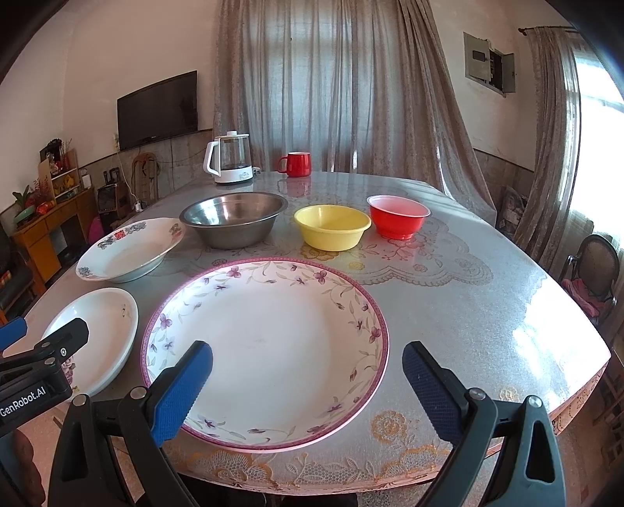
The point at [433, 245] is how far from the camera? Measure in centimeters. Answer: About 37.7 centimeters from the camera.
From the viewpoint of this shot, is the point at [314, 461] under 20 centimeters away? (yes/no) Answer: Yes.
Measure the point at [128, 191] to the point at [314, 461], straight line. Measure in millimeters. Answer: Straight line: 2766 millimeters.
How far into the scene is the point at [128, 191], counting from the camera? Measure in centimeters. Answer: The point at [128, 191] sits about 190.3 centimeters away.
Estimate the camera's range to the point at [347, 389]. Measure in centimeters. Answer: The depth is 15.5 centimeters.
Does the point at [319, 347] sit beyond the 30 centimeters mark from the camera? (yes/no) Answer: No.
